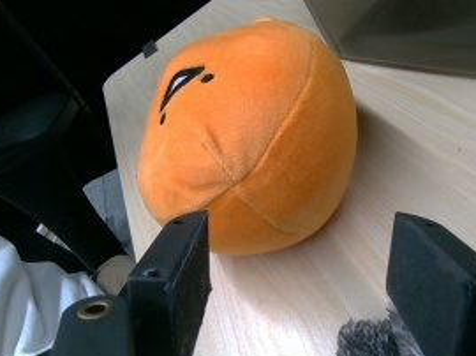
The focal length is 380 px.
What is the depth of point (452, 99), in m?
0.229
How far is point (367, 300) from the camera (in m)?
0.181
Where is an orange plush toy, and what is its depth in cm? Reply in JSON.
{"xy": [251, 133], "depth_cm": 15.3}
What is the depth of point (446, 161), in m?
0.206
